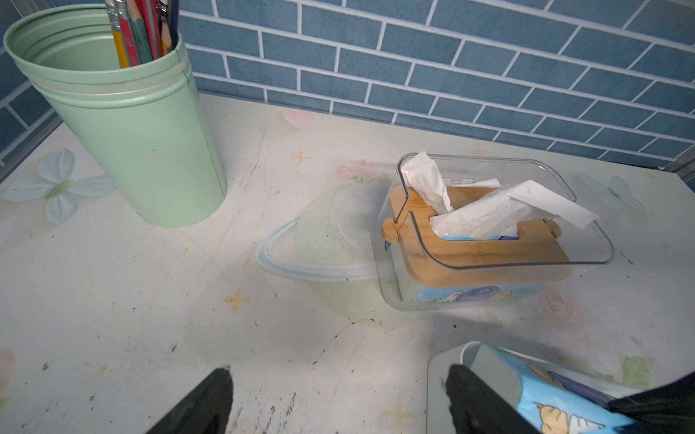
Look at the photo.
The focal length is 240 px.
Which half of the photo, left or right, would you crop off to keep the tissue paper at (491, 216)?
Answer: left
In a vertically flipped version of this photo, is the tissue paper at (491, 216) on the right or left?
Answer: right
